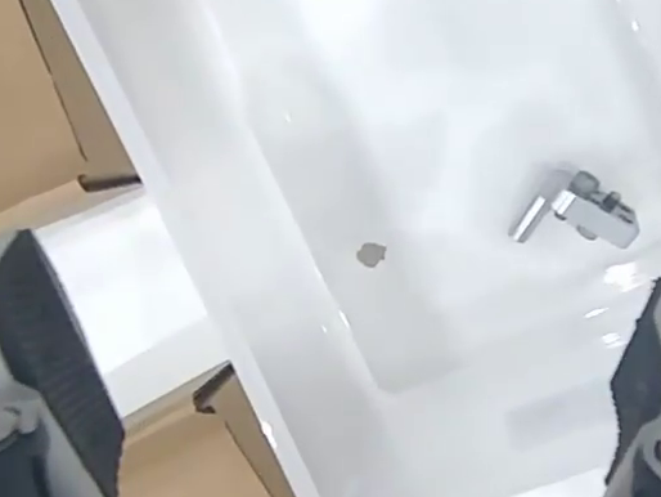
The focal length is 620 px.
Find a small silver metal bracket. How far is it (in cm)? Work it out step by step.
Position in the image: (576, 209)
Edge pixels: (527, 204), (635, 212)
Size in pixels = sqrt((635 - 527)**2 + (212 - 204)**2) = 108 px
Physical size ~ 4.3 cm
Depth = focal length * physical size / size in pixels = 620 * 4.3 / 108 = 24.7 cm
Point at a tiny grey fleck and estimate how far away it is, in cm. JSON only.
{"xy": [372, 253], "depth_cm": 28.6}
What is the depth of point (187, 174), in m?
0.244
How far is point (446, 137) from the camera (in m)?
0.271
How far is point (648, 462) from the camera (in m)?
0.083
